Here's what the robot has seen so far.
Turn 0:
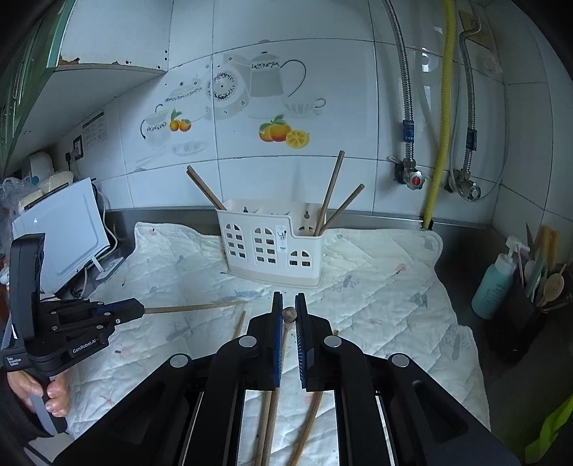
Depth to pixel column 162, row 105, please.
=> 392 mm
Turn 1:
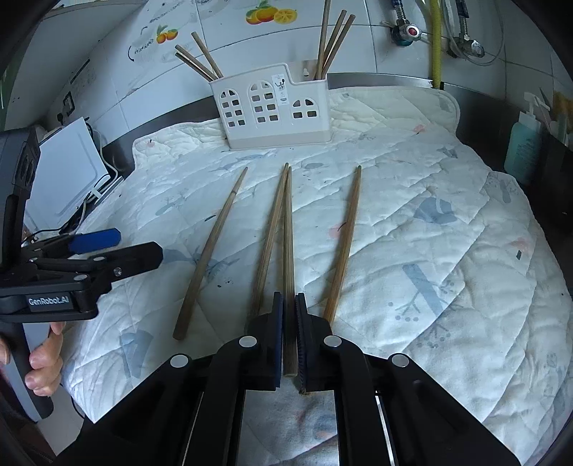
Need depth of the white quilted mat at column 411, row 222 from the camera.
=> 166 mm
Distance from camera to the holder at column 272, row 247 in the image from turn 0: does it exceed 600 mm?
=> no
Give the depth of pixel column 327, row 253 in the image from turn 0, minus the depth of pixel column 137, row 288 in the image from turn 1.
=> 276 mm
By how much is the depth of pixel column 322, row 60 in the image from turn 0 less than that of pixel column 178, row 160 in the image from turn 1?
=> 120 mm
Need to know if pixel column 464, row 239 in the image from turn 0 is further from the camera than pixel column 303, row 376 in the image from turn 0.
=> yes
